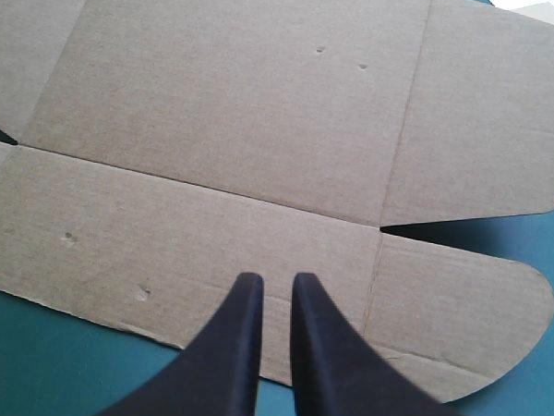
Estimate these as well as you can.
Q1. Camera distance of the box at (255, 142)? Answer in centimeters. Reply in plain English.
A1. The box at (255, 142) sits about 30.8 cm away.

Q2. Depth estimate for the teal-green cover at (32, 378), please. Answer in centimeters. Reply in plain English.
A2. 26.2 cm.

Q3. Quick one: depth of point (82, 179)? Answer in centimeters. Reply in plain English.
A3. Roughly 31.7 cm.

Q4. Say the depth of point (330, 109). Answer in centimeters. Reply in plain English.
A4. 30.7 cm.

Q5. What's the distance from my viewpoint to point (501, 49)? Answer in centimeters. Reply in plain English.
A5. 30.0 cm, roughly.

